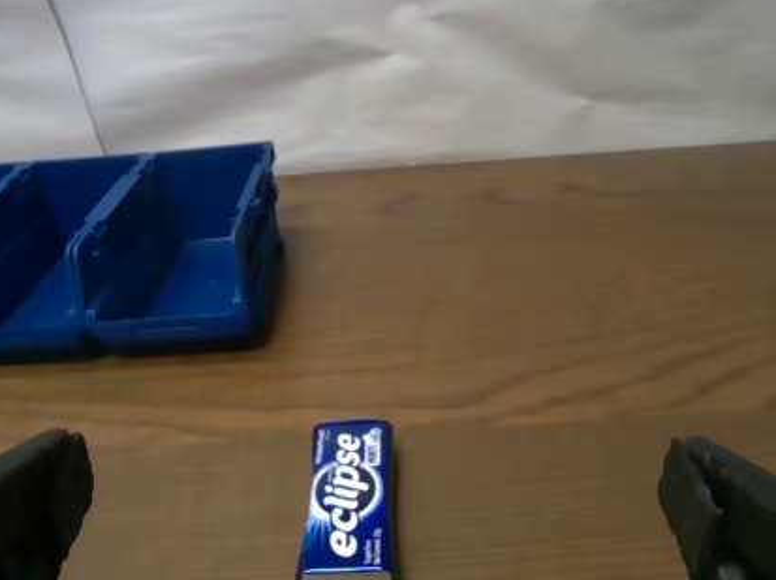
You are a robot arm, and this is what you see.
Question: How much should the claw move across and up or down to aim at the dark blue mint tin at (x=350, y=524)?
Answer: left by 1.5 centimetres, down by 14.7 centimetres

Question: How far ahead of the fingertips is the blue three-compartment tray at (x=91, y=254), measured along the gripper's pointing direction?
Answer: 24.0 centimetres

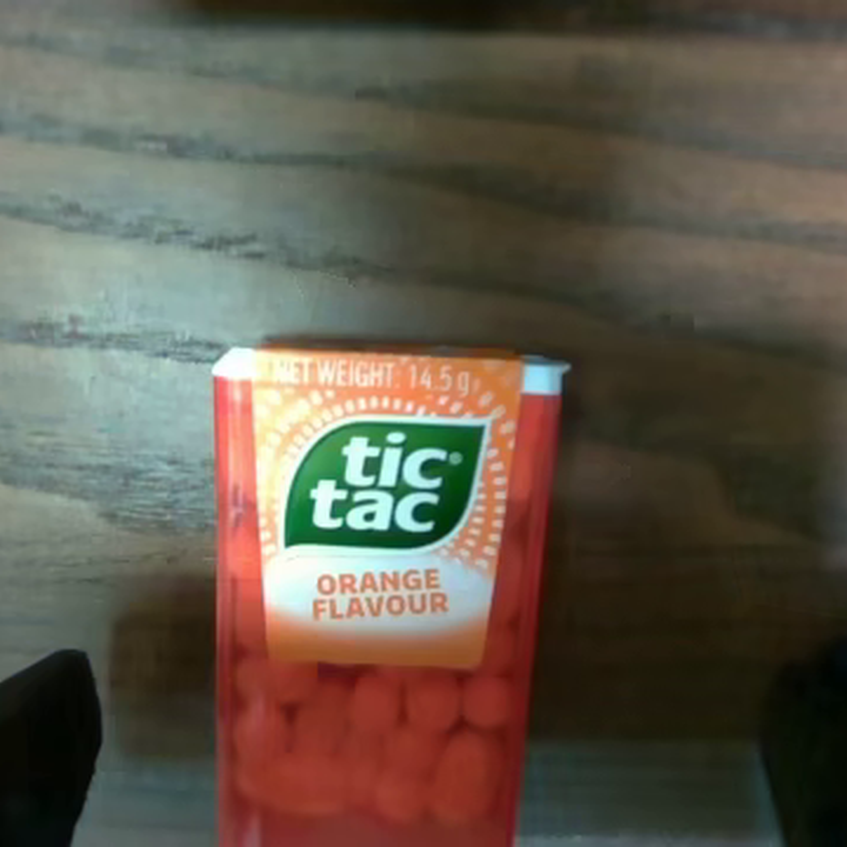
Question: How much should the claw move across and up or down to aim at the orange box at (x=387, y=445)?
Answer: left by 0.3 centimetres, up by 3.6 centimetres

